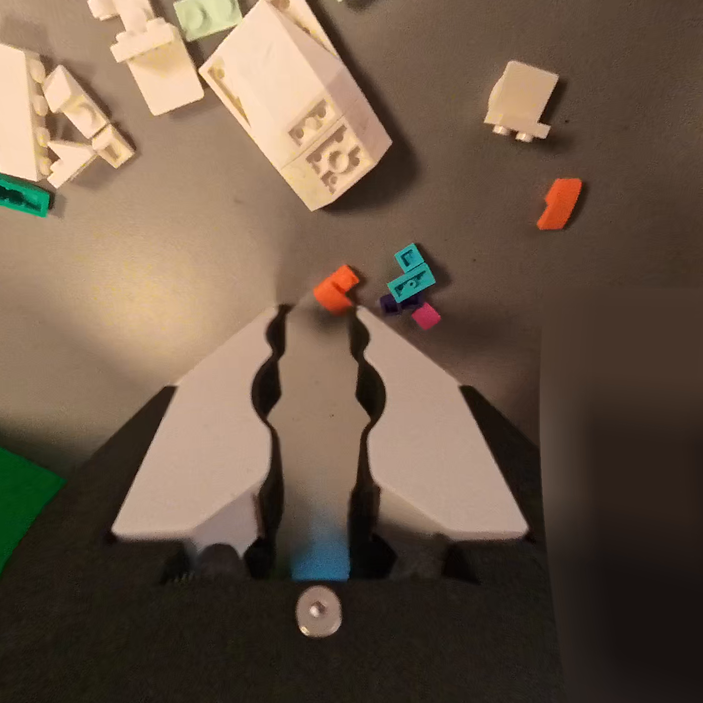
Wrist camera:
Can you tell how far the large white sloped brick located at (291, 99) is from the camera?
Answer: I'd estimate 0.102 m.
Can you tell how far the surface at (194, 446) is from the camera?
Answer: I'd estimate 0.076 m.
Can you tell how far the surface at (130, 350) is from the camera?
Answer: I'd estimate 0.152 m.
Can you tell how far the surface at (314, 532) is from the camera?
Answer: I'd estimate 0.246 m.
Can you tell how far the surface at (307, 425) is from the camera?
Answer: I'd estimate 0.191 m.
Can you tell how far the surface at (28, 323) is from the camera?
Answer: I'd estimate 0.139 m.
